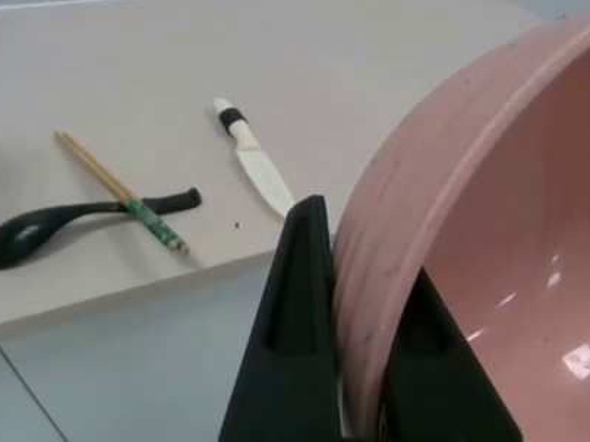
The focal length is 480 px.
Operator: Which lies at a shorter distance from the camera: the surface at (88, 407) or the surface at (356, 34)?
Robot: the surface at (88, 407)
Operator: is the surface at (461, 218) closer than 10 inches to the camera
Reply YES or NO.
Robot: YES
Operator: depth check: the surface at (255, 25) beyond the surface at (90, 338)? Reply YES or NO.
Robot: YES
Operator: Report the depth value at the surface at (199, 163).
Robot: approximately 18.7 inches
